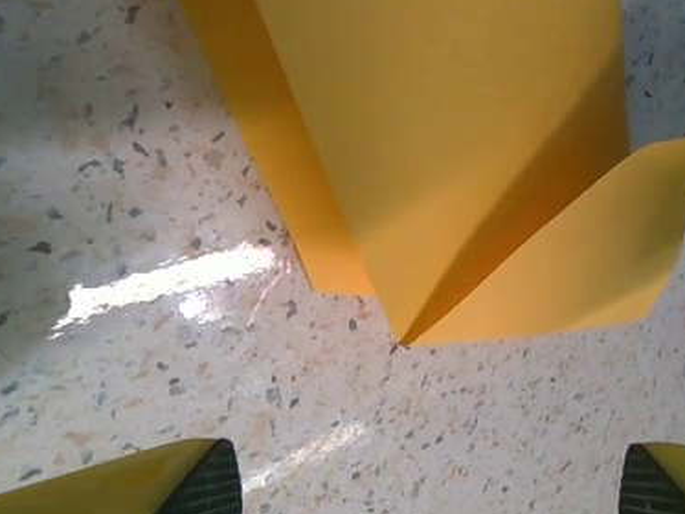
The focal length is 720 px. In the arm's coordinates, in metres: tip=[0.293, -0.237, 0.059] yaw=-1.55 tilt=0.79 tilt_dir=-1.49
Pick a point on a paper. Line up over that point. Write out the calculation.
Paper: pixel (419, 32)
Where the gripper would land: (233, 327)
Error right in the image ≈ 0.032 m
Error up in the image ≈ 0.049 m
Image right, in the arm's axes = (cos(yaw), sin(yaw)) = (cos(-1.55), sin(-1.55)) = (0.021, -1.000)
Image up, in the arm's axes = (-sin(yaw), cos(yaw)) = (1.000, 0.021)
Move = error right * image right + error up * image up = 0.032 * (0.021, -1.000) + 0.049 * (1.000, 0.021) = (0.050, -0.031) m
Target = tip + move = (0.293, -0.237) + (0.050, -0.031) = (0.343, -0.268) m
Length of the move = sqrt(0.050^2 + (-0.031)^2) = 0.059 m
Lined up before moving (within 0.02 m)? 0.059 >= 0.02, so no
